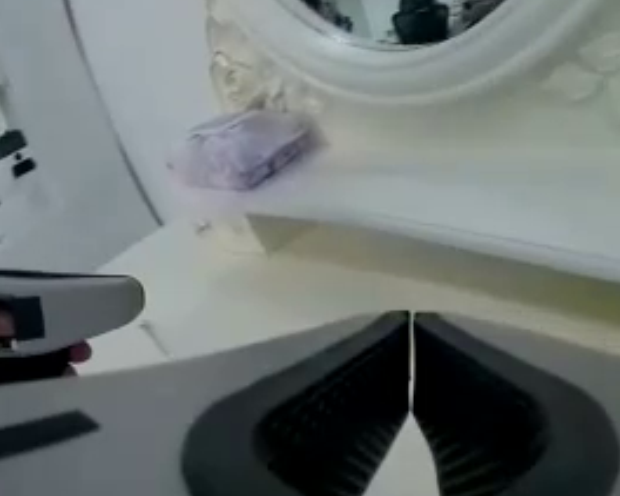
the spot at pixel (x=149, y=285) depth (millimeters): 494
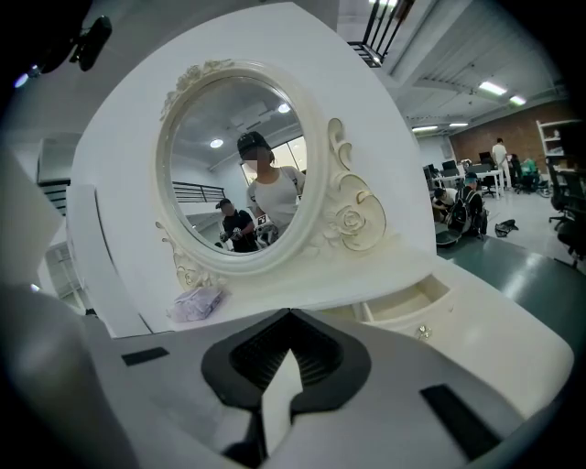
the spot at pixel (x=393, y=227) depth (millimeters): 291
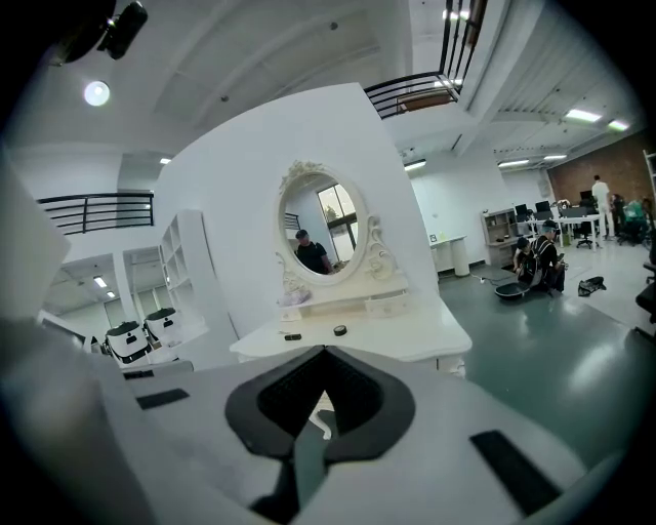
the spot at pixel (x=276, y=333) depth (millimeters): 717
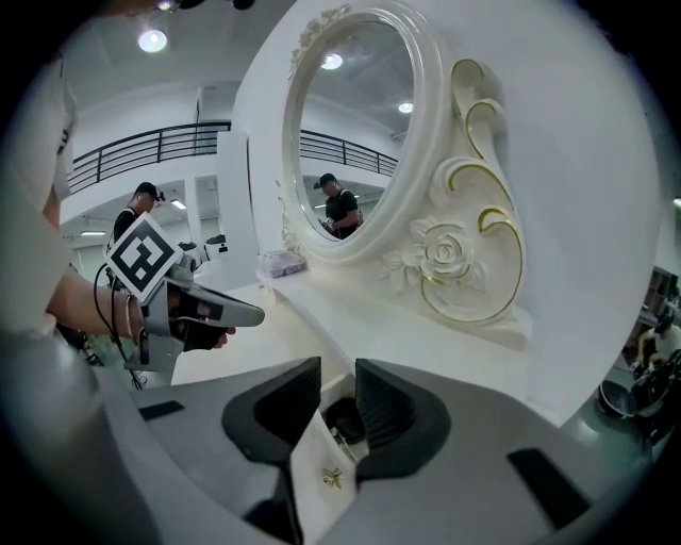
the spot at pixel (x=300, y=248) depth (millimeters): 502
